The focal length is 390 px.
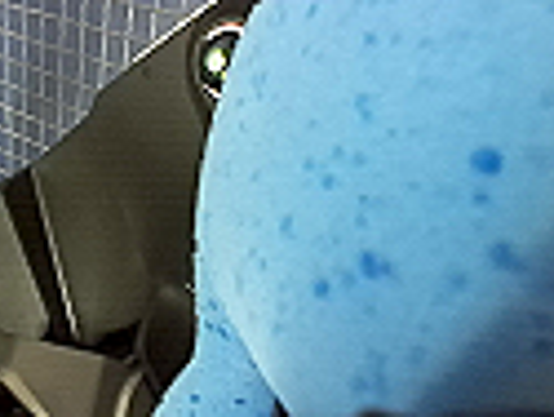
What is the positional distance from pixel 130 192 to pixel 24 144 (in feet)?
2.13

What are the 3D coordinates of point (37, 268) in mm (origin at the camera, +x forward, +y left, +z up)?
(461, 298, -75)

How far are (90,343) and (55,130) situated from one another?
1.635 ft

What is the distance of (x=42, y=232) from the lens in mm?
475

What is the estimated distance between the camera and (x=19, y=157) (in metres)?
0.84

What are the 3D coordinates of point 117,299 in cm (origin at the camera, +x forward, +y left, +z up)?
(43.3, 18.4, -10.5)

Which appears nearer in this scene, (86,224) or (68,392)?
(68,392)

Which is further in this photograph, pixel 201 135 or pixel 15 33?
pixel 15 33

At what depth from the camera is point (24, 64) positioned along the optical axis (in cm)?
74.3

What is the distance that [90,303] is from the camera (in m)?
0.46

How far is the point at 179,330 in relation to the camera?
0.34 m

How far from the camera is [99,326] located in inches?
18.05

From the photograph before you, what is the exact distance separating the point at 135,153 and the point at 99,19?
17.29 inches

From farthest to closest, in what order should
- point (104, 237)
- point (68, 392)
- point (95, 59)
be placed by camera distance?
point (95, 59) → point (104, 237) → point (68, 392)

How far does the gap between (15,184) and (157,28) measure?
31.3 centimetres

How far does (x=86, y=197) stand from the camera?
43.8cm

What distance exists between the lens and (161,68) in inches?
11.90
